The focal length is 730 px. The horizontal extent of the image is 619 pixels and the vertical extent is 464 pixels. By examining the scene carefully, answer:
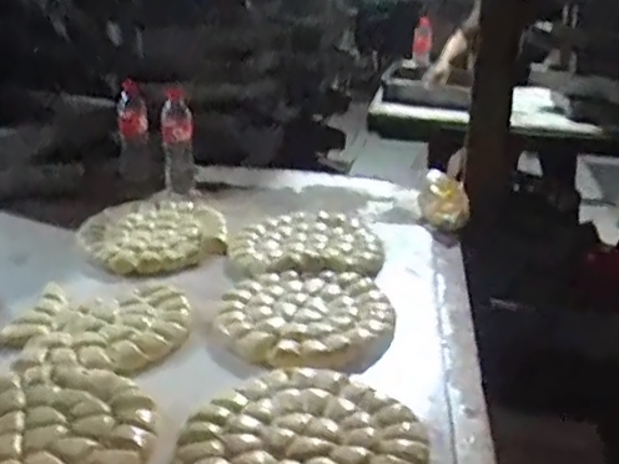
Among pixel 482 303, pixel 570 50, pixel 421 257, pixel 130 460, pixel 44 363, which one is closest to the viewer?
pixel 130 460

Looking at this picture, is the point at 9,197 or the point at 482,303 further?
the point at 482,303

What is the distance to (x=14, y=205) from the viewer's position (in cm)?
147.0

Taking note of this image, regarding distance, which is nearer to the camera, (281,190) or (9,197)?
(9,197)

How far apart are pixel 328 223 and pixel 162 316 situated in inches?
17.02

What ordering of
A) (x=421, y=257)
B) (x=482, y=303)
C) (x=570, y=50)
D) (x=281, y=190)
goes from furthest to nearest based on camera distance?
(x=482, y=303) → (x=570, y=50) → (x=281, y=190) → (x=421, y=257)

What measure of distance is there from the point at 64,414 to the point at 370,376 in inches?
14.97

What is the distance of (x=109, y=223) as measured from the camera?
53.47 inches

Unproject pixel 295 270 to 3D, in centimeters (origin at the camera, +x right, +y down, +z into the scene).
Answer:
(-2.4, 6.3, 121.4)

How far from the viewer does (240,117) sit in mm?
1877

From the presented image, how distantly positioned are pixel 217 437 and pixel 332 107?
203.6cm

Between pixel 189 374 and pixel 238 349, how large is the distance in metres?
0.090

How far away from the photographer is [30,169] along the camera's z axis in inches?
56.74

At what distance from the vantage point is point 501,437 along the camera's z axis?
205.2cm

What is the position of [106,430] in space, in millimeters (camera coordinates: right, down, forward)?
(-228, 224, 816)

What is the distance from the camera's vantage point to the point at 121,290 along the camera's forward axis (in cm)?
115.6

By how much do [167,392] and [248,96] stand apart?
1.052 meters

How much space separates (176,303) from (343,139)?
1.815m

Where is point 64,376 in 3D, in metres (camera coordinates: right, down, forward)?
(-0.311, 0.183, 0.918)

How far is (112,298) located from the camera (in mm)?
1113

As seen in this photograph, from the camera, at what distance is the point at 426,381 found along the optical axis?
96.4cm

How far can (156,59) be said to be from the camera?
181.5 centimetres
